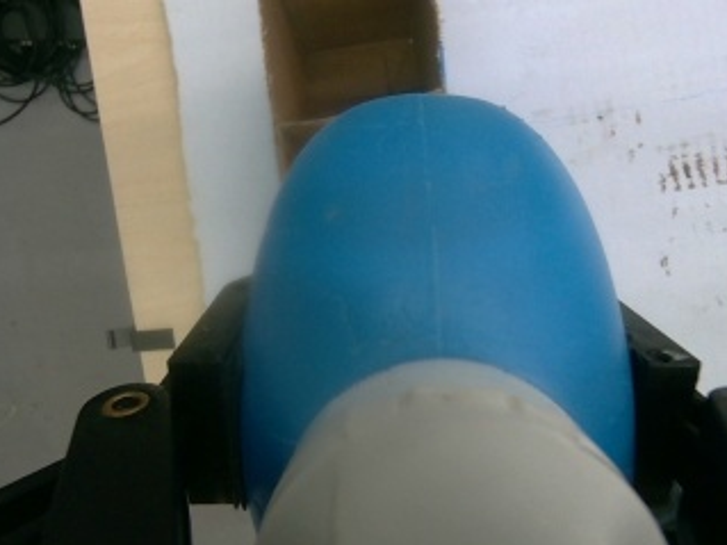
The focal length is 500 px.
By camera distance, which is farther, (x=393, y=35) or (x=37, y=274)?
(x=37, y=274)

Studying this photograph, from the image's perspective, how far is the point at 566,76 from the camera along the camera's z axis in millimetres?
425

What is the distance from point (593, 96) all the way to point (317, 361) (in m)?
0.441

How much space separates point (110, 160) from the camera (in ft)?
1.569

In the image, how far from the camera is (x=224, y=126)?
1.496 ft

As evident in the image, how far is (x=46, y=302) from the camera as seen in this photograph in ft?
3.809

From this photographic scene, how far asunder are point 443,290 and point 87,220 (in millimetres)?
1254

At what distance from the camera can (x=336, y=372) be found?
0.068m

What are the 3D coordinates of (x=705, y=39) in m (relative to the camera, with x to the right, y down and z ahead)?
(0.287, -0.195, 0.415)

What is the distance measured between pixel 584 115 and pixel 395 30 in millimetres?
177

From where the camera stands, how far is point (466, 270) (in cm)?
6.9

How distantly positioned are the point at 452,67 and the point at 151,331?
37.8 cm

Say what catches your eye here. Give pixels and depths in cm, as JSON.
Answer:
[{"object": "bottle", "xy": [429, 283], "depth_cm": 6.9}]

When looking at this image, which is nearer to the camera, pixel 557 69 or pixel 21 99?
pixel 557 69

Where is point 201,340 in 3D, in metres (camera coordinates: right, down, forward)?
(-0.025, 0.011, 0.077)

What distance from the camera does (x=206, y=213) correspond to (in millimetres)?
465

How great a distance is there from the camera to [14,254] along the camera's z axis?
3.808ft

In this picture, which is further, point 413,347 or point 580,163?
point 580,163
